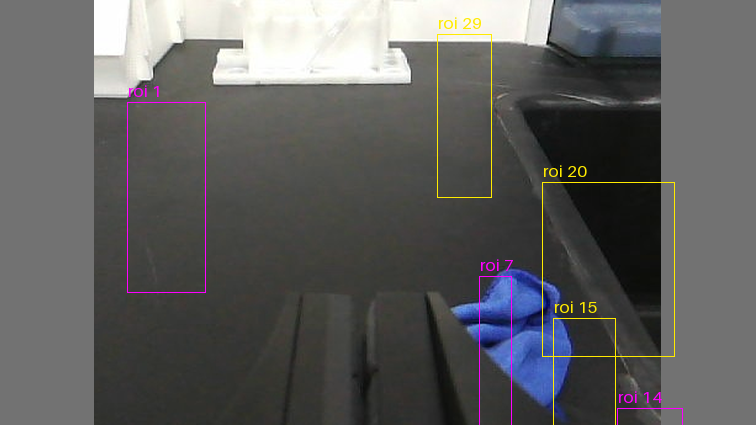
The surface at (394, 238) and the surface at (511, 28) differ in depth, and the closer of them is the surface at (394, 238).
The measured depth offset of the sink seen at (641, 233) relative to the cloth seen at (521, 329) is 410 mm.
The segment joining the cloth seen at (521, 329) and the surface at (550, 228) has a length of 134 mm.
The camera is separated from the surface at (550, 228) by 447 mm.
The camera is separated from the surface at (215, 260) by 405 mm.
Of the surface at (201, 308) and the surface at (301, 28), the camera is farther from the surface at (301, 28).
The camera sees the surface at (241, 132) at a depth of 568 mm.
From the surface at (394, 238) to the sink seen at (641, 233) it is 435 mm.
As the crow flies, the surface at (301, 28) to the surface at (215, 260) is 359 mm.
